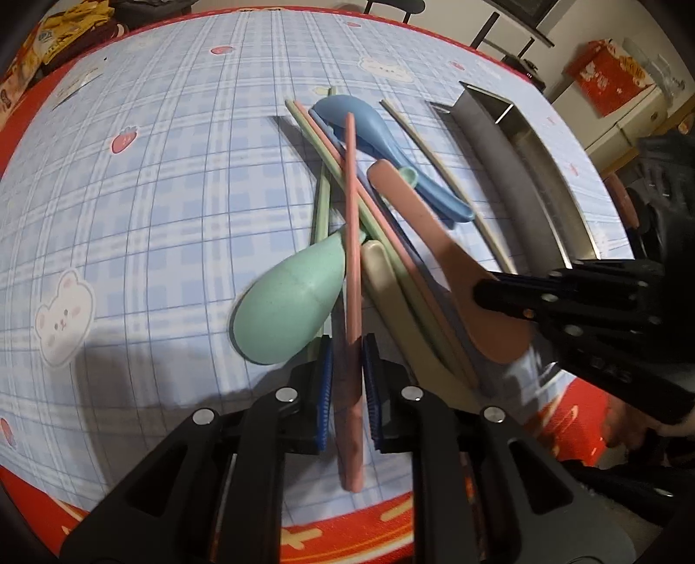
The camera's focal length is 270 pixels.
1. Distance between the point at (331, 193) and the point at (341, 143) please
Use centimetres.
5 centimeters
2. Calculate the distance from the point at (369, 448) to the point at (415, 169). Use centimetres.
18 centimeters
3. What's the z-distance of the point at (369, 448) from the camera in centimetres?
12 centimeters
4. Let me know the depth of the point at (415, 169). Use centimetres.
18 centimeters
